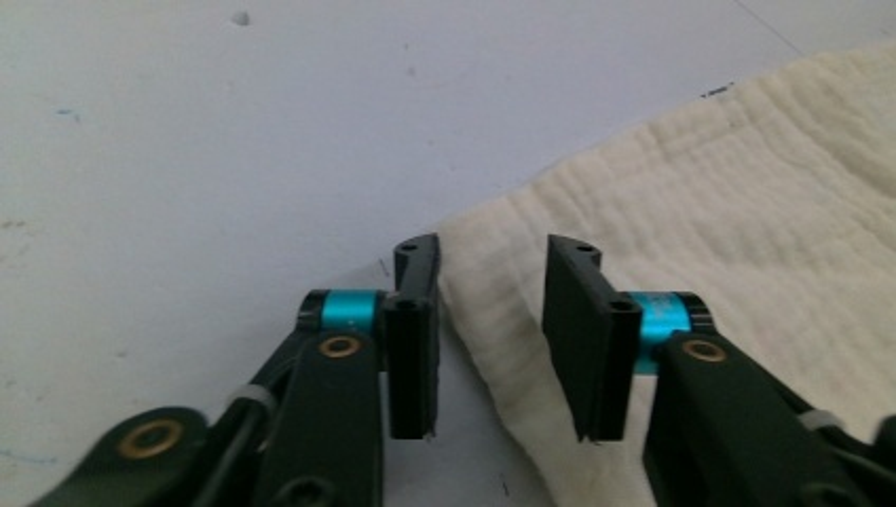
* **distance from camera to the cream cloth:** 14.5 centimetres
